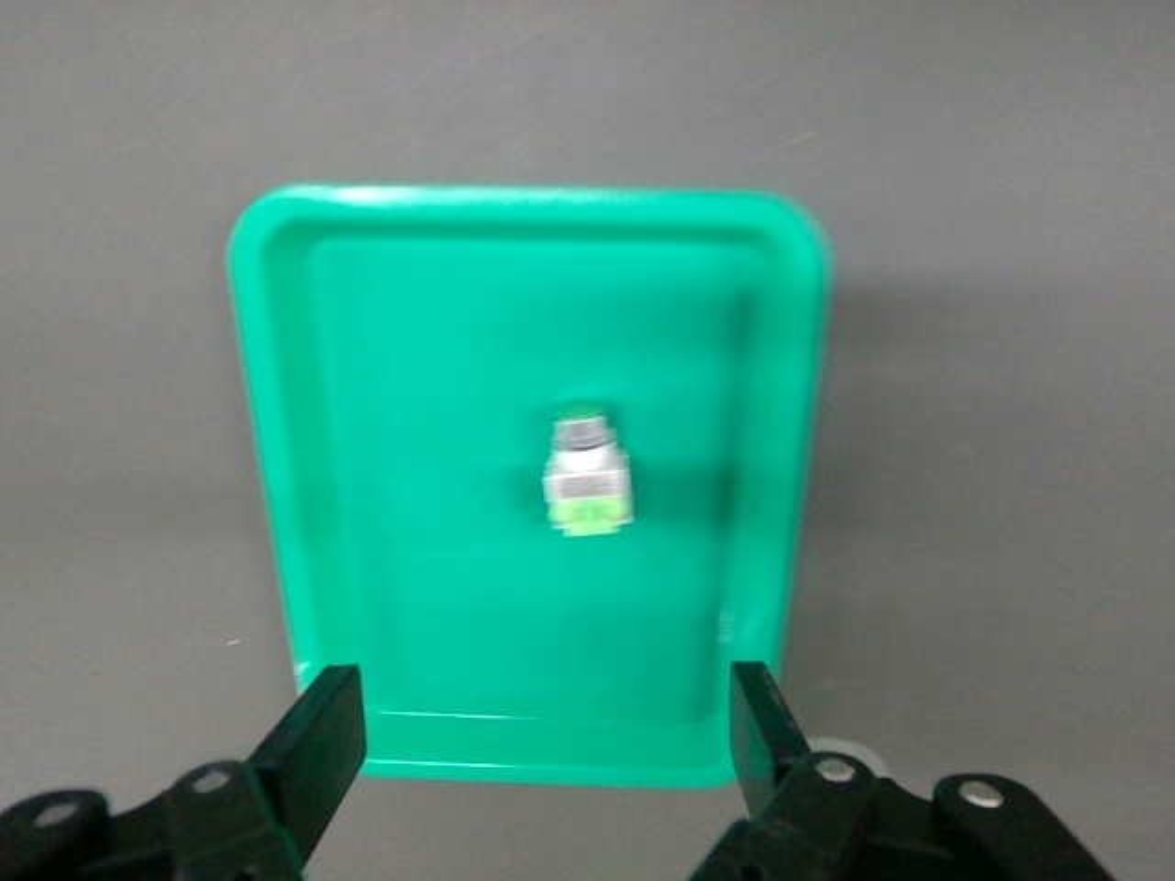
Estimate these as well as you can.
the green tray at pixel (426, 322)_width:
26.4 cm
